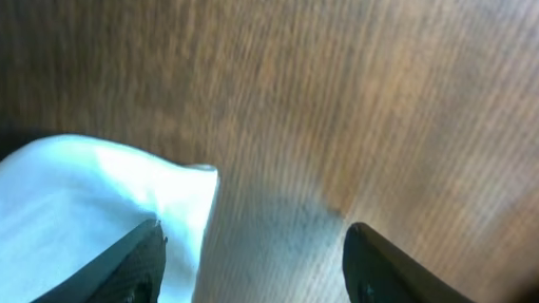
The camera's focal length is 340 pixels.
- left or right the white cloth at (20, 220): Left
